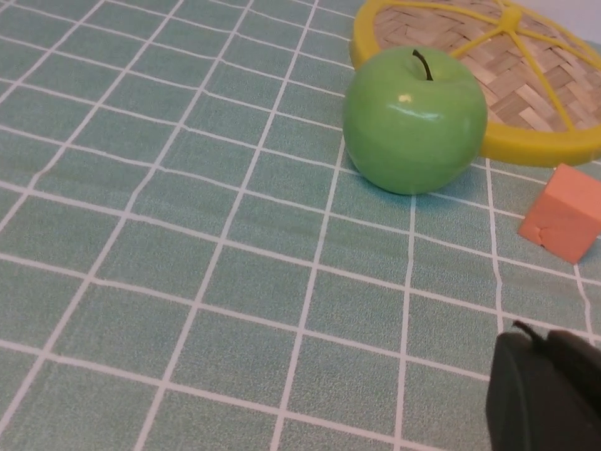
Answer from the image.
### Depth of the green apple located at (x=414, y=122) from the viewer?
~11.2 in

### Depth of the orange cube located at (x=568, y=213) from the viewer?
~11.8 in

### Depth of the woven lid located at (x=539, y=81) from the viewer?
~15.7 in

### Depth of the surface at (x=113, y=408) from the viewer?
~8.5 in

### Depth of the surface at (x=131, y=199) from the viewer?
~11.5 in

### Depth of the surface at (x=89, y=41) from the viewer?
~15.0 in

